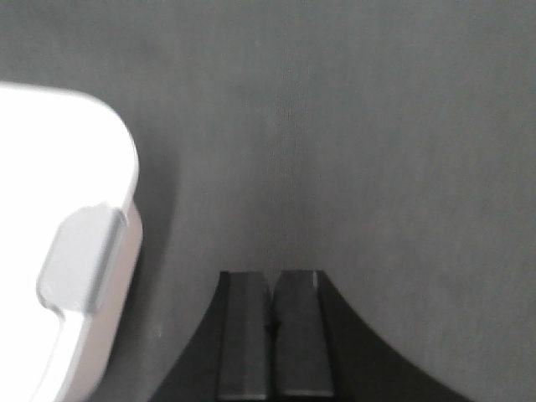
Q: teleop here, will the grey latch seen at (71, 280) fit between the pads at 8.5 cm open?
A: yep
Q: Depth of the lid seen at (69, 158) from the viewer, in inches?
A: 10.9
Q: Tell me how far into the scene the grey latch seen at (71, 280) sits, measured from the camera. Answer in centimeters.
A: 23.2
